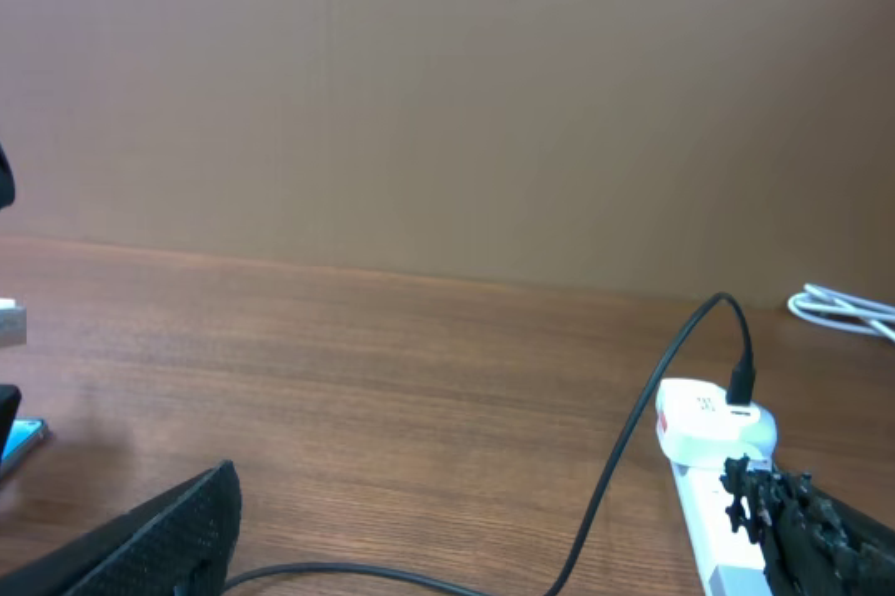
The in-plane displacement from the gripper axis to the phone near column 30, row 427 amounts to 30.9cm to the left and 15.1cm down.
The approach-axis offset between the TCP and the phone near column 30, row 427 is 20.9cm.
